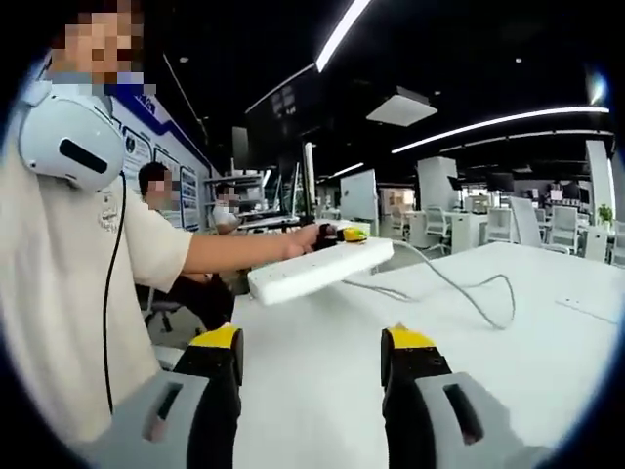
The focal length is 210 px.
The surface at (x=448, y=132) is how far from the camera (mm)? Looks like 3309 millimeters.
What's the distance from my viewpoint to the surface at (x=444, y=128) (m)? Looks like 3.370 meters.
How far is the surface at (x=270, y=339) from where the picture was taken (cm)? It's 27.0 centimeters away.
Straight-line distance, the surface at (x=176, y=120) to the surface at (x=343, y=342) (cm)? Looks like 354.1 centimeters.
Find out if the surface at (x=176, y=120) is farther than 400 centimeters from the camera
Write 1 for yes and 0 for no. 0
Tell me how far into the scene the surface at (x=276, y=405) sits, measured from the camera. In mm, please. It's 151 millimeters away.
